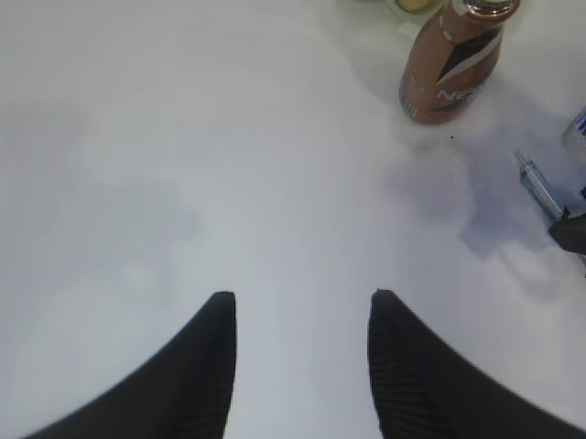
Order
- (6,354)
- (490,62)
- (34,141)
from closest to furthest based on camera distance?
(490,62) < (6,354) < (34,141)

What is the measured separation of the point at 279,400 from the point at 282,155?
193mm

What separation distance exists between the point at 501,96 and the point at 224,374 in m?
0.359

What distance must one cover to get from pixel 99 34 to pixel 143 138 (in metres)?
0.114

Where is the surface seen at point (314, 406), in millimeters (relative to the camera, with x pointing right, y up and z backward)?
(15, -151, -338)

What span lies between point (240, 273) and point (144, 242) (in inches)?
3.35

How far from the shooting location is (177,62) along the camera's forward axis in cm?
40.8

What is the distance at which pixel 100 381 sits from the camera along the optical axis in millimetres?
354

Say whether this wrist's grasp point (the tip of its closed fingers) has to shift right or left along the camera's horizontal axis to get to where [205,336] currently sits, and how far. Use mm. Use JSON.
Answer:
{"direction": "left", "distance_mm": 20}

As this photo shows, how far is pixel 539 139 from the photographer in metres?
0.369

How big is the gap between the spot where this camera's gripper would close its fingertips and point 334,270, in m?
0.240

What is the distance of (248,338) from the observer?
352 millimetres

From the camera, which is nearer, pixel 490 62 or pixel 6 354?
pixel 490 62

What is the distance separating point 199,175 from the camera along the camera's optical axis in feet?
1.259

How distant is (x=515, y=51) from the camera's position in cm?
38.7

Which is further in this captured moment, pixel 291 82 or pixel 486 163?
pixel 291 82

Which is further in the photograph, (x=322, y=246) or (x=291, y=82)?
(x=291, y=82)

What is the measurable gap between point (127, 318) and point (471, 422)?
343 millimetres

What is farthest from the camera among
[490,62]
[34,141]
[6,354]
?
[34,141]

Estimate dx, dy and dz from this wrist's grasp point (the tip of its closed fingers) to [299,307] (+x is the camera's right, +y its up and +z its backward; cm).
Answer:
(0.2, -4.9, -23.4)

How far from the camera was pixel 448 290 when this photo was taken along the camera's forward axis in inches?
13.72

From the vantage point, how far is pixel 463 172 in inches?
14.47

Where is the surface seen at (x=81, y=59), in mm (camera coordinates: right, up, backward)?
(-195, 133, -416)

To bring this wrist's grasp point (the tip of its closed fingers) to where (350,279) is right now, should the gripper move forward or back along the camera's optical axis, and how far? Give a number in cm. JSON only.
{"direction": "forward", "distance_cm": 23.5}

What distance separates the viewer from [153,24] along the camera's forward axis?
1.372 ft

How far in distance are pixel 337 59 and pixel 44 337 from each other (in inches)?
13.22

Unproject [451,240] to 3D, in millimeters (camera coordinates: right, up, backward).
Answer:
(125, -28, -357)
